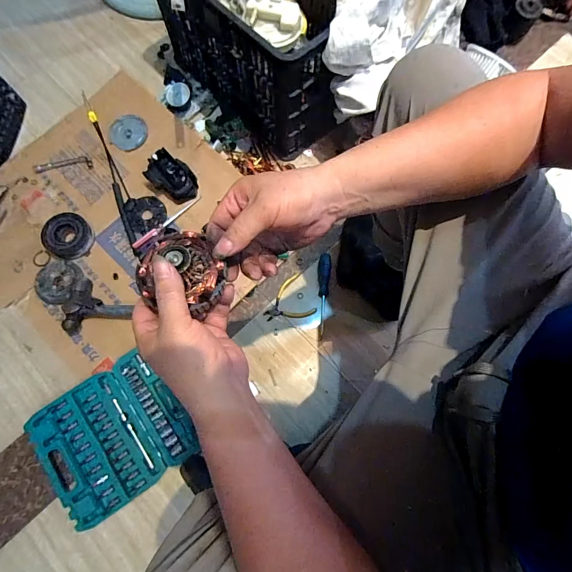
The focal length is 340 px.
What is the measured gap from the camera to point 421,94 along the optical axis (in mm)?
391

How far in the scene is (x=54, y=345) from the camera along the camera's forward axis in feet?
2.51

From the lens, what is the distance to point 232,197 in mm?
322

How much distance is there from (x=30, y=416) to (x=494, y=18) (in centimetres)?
157.0

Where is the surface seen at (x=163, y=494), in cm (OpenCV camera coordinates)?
(-25.0, 43.0, 67.3)

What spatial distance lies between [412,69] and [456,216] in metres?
0.17

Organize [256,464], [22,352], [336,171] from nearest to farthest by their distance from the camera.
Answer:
[256,464] < [336,171] < [22,352]

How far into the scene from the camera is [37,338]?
30.40 inches

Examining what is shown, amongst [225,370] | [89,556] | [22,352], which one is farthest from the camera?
[22,352]

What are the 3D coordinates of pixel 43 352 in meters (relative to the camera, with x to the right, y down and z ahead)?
(-0.549, 0.153, 0.763)

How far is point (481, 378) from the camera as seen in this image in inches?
12.38

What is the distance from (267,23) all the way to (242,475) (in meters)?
0.80

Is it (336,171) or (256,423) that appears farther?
(336,171)

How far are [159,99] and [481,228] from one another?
914 millimetres

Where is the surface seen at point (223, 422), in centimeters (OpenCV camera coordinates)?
(-4.6, 10.2, 24.6)

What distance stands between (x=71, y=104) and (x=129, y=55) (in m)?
0.23

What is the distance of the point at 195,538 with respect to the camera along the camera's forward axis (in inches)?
11.34

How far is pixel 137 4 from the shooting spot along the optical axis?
42.31 inches

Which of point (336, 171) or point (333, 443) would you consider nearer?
point (336, 171)

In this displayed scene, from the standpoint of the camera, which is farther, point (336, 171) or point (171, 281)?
point (336, 171)

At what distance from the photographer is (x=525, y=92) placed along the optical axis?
30.9 centimetres

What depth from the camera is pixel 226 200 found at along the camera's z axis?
324 millimetres

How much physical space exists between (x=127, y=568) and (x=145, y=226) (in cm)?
71.9
